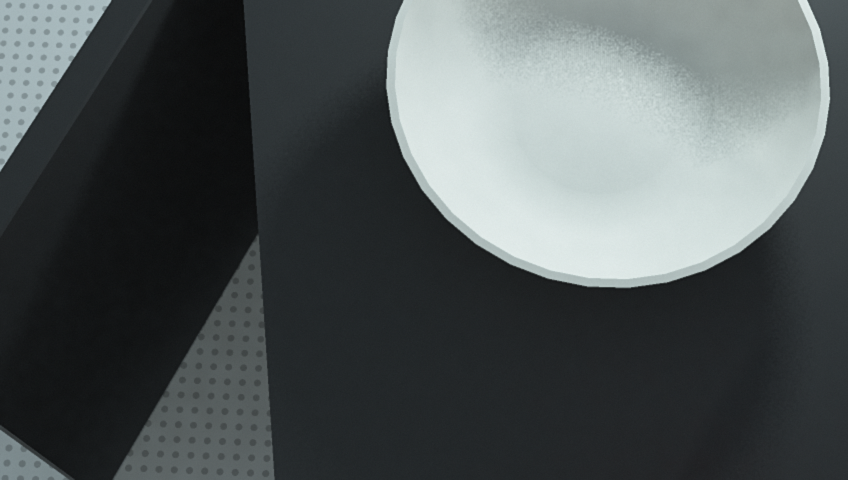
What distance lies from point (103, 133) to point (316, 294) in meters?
0.121

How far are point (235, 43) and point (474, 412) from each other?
247 millimetres

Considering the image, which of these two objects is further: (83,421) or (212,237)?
(212,237)

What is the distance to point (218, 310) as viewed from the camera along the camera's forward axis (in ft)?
2.943

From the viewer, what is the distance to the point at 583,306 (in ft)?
1.844

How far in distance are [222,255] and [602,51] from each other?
335mm

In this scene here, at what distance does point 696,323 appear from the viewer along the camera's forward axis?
0.560 metres

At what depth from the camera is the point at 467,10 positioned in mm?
580

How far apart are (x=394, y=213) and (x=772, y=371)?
147 millimetres

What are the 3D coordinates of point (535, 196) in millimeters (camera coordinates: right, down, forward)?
(41, -16, 571)

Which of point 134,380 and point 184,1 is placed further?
point 134,380

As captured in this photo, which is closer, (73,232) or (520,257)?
(520,257)

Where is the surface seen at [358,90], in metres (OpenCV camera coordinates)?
(-0.025, -0.056, 0.589)

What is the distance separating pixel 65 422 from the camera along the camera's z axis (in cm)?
74.2

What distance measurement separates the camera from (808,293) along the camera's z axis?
0.563 metres

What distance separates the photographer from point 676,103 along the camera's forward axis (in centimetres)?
58.2

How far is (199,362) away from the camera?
0.888 m
